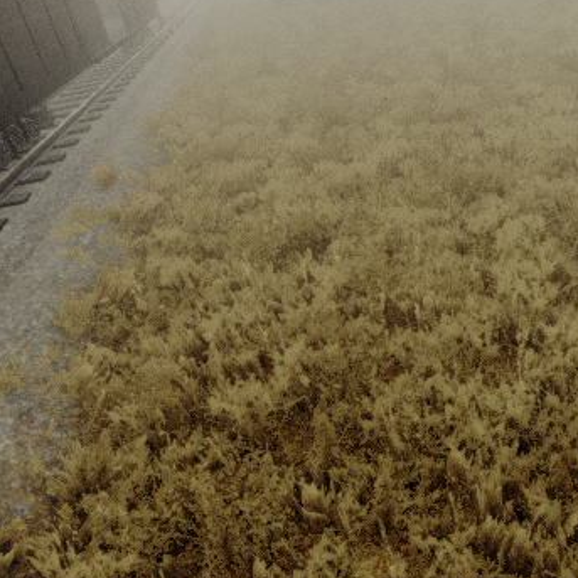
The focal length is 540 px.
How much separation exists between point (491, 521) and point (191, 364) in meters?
2.97

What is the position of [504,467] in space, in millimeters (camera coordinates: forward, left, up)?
(3413, -1439, -1187)

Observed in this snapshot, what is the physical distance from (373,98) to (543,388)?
854 cm

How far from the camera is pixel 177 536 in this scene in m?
3.75

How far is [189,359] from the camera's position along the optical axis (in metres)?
5.02

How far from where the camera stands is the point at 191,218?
7491 millimetres

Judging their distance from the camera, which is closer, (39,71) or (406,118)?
(39,71)

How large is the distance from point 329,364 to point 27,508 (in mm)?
2360

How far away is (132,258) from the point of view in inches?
288

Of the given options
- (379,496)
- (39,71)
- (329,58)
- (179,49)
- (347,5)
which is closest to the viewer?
(379,496)

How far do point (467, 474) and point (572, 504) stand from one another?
666mm

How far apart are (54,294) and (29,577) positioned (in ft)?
11.0

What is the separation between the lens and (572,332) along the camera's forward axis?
3.77 meters

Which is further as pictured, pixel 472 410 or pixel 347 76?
pixel 347 76

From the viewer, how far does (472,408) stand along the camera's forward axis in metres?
3.66

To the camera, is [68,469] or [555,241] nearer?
[68,469]

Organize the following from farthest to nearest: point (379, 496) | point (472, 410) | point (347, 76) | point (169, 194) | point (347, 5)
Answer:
point (347, 5) > point (347, 76) > point (169, 194) > point (472, 410) > point (379, 496)

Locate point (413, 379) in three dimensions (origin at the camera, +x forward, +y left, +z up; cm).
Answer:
(441, -106, -77)

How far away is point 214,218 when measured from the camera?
7.21 metres

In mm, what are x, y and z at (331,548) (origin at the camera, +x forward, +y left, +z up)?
(3424, -284, -1672)

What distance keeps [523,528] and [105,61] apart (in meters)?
23.2

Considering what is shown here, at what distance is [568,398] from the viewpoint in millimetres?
3802

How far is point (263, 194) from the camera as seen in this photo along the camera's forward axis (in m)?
7.82
